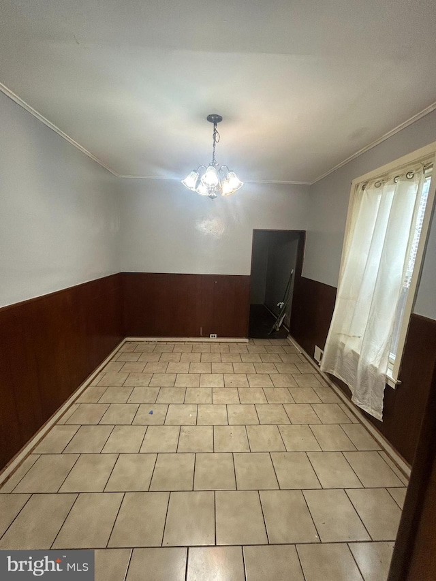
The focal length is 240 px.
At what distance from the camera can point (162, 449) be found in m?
1.84

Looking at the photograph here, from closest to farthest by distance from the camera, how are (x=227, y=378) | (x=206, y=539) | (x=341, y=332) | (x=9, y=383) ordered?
(x=206, y=539)
(x=9, y=383)
(x=341, y=332)
(x=227, y=378)

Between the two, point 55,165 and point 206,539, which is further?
point 55,165

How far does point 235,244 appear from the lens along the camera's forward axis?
12.2 feet

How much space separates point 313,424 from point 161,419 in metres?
1.38

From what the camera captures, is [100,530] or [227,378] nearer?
[100,530]

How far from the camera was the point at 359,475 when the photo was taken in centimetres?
170

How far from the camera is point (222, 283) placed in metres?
3.79

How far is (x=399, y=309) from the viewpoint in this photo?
183cm

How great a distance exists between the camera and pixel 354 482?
64.5 inches

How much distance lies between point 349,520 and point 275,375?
158 centimetres

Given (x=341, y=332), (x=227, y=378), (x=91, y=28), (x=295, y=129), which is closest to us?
(x=91, y=28)

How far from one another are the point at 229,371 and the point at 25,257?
2.39 metres

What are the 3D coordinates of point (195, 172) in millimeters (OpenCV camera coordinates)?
(-196, -1013, 2049)

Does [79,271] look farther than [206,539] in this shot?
Yes

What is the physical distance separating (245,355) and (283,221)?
2123 millimetres

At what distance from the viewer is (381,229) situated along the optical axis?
200 cm

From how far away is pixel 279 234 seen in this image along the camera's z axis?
5.05 m

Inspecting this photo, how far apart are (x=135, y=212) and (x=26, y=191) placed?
191 cm

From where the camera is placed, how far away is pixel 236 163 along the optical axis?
288 centimetres

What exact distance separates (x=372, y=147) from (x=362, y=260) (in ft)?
3.40

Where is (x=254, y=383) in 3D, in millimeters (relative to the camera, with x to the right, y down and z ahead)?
(424, 1087, 2775)

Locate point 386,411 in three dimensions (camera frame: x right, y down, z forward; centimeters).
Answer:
(136, 98, 192)
